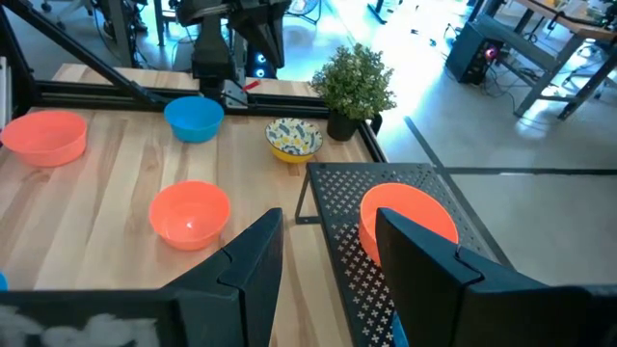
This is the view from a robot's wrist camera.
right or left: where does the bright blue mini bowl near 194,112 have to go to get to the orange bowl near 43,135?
left
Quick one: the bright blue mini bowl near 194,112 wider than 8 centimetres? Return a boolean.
True
